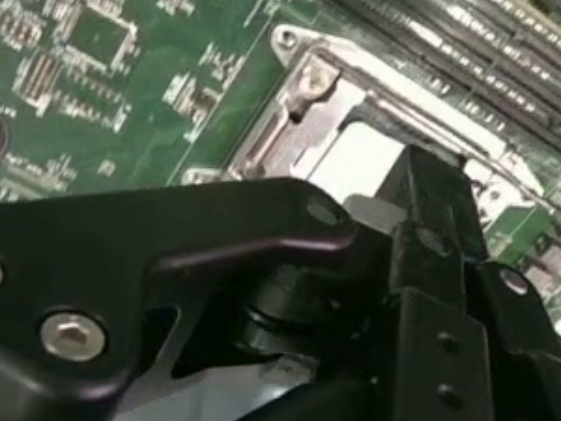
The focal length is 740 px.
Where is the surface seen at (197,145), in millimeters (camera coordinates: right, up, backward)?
(-26, 21, -242)

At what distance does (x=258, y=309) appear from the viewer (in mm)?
108

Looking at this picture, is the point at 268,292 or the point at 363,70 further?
the point at 363,70

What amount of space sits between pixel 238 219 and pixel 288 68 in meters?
0.131

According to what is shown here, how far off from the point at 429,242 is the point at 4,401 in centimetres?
7.6

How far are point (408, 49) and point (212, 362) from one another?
0.140 meters

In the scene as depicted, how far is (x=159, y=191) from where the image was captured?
100 mm

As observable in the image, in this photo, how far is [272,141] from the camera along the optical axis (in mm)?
233

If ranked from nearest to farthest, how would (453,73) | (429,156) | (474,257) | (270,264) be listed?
(270,264)
(474,257)
(429,156)
(453,73)

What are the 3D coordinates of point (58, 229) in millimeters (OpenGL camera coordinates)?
(-24, -2, -86)

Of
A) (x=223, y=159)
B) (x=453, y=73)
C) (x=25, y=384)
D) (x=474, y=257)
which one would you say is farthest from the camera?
(x=223, y=159)

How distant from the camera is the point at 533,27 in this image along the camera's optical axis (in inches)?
8.36

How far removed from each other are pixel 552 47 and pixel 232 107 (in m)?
0.099

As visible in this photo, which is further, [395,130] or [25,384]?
[395,130]

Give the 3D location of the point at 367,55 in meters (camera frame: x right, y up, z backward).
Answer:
(0.026, 0.046, -0.222)

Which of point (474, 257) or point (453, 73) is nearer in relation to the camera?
point (474, 257)

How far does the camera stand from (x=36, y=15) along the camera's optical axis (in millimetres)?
224

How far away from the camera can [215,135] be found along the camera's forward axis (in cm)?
24.0

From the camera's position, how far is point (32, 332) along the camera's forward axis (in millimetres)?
72

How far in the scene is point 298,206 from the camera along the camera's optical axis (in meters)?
0.110

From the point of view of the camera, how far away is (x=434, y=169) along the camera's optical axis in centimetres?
15.1

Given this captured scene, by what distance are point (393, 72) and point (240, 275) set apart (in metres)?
0.136

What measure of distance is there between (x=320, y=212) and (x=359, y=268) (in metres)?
0.011
